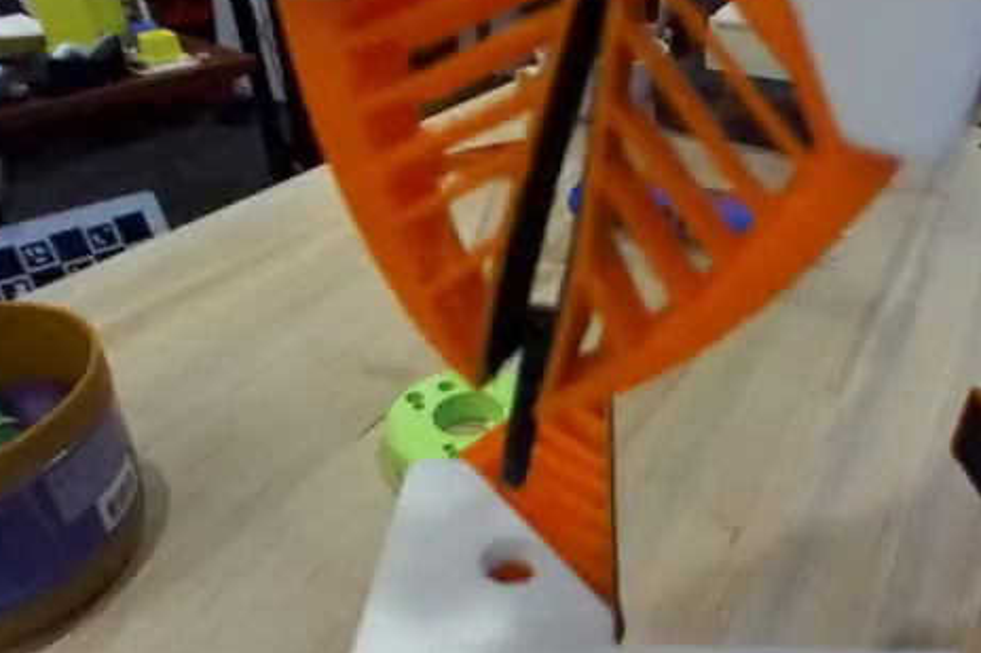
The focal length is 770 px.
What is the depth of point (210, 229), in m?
0.648
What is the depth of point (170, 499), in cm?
39.5
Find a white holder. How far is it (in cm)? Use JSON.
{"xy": [472, 618], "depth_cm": 9.9}
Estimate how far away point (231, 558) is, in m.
0.363
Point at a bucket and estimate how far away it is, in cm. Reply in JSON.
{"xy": [22, 493], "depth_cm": 28.9}
